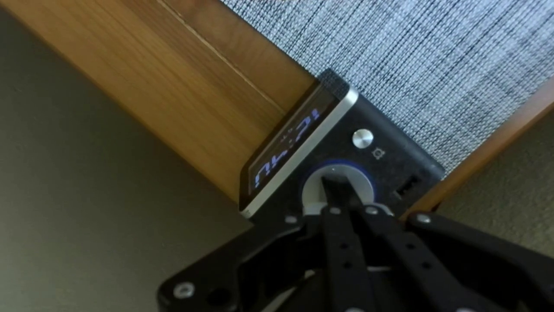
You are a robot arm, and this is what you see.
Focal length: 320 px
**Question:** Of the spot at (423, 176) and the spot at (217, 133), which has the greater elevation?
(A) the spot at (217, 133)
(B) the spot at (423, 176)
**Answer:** B

